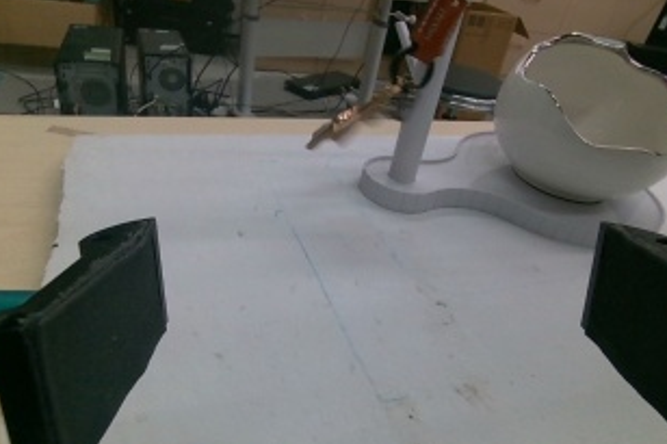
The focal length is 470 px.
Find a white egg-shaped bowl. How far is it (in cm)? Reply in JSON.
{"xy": [596, 124], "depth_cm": 39.5}
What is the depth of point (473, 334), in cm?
23.7
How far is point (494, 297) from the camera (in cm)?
26.4
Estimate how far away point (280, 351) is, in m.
0.209
